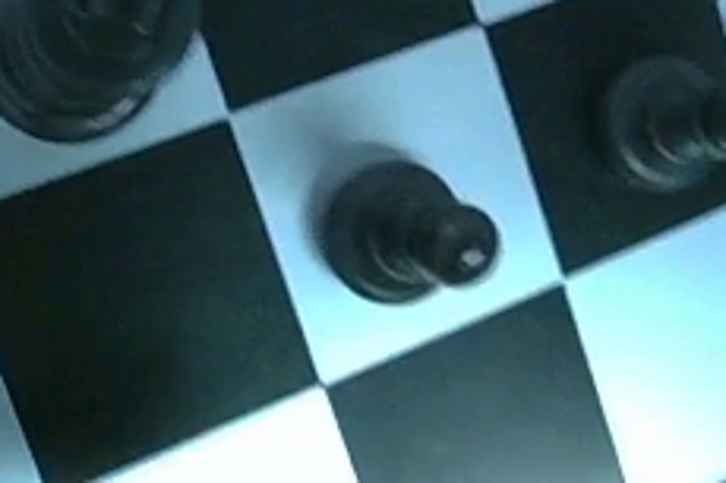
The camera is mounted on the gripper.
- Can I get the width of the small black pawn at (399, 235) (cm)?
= 1.5
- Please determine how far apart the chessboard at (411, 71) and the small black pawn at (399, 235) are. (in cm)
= 2.1
